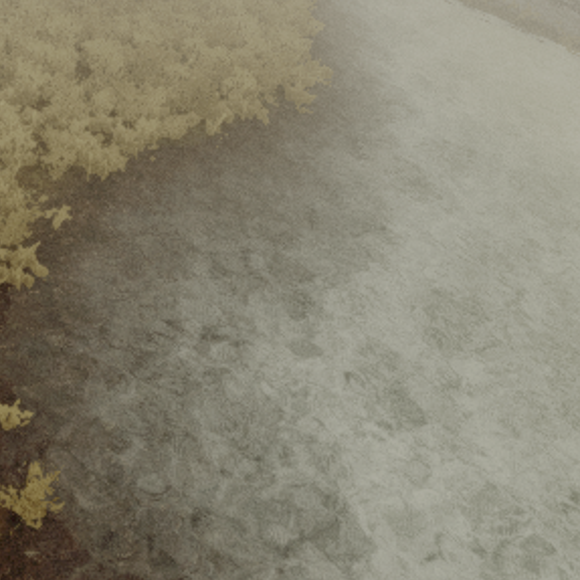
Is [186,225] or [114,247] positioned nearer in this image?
[114,247]

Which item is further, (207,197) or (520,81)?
(520,81)

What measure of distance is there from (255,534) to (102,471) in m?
1.51

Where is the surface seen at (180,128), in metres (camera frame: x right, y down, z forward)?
(-1.68, -2.54, 9.78)

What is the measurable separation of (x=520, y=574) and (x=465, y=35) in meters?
17.3

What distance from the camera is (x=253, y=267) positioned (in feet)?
28.6

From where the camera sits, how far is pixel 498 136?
48.8 feet

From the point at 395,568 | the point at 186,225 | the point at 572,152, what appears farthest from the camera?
the point at 572,152

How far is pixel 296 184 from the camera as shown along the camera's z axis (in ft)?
34.0

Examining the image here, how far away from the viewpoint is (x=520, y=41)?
72.1 ft

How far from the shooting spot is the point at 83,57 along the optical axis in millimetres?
10430

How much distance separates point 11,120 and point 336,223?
191 inches

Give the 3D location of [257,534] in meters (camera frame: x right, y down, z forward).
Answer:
(-0.28, 2.17, 6.35)

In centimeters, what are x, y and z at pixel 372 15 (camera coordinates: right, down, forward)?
(244, -805, 1782)

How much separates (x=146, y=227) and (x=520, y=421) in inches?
214

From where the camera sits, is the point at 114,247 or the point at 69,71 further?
the point at 69,71

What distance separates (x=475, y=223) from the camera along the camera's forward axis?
1162 centimetres

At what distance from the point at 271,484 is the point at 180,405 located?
1.20 m

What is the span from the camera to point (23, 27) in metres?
10.4

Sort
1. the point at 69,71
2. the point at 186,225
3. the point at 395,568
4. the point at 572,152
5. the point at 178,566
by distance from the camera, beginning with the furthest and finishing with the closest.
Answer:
the point at 572,152, the point at 69,71, the point at 186,225, the point at 395,568, the point at 178,566

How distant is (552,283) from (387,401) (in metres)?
4.84

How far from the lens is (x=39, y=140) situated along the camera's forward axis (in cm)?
878

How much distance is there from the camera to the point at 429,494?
7.37 meters
